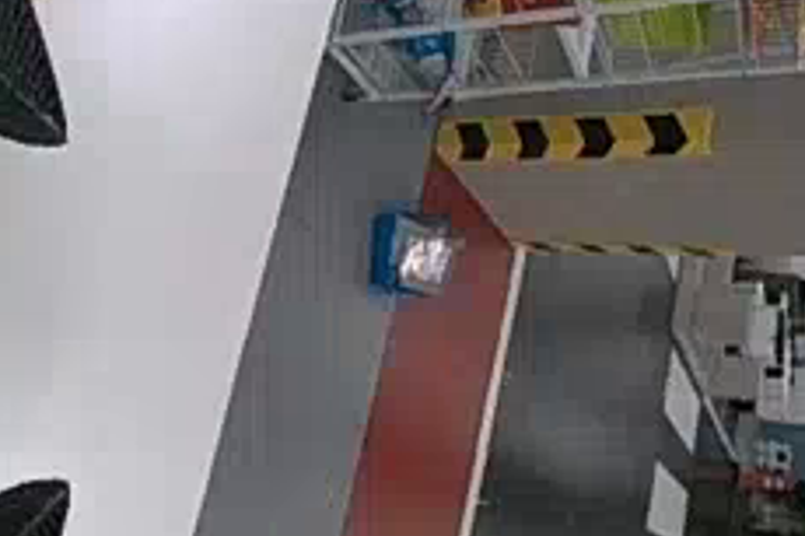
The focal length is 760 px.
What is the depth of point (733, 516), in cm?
1008.8
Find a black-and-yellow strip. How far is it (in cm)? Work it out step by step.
Position in the image: (663, 131)
Endpoints: (438, 143), (711, 132)
Span in the image = sqrt((711 - 438)^2 + (143 - 132)^2) = 273 px
True span ≈ 79.3 cm
Depth = focal length * true span / span in the image = 760 * 79.3 / 273 = 220.8 cm
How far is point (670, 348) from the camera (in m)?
6.102
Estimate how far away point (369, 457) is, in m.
2.225
